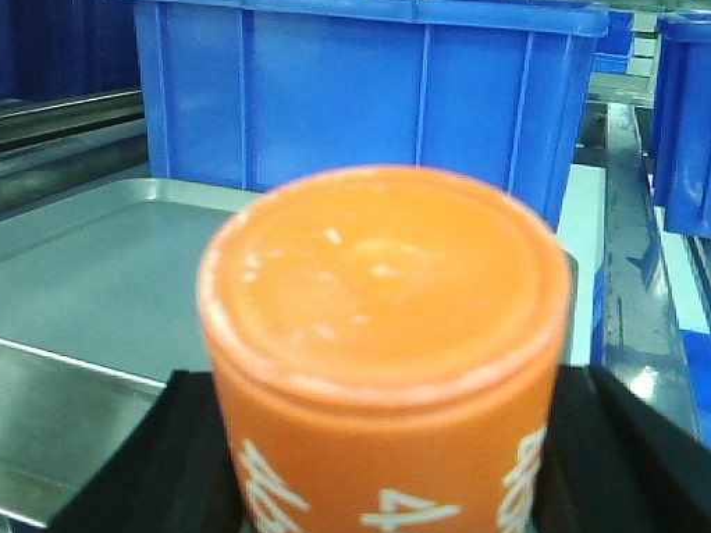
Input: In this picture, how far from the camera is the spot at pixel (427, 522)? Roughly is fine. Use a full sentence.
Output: Judging by eye, the spot at pixel (427, 522) is 8 cm from the camera.
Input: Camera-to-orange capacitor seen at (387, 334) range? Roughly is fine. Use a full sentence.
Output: The camera sees the orange capacitor seen at (387, 334) at a depth of 8 cm.
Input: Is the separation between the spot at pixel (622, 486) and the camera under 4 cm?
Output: No
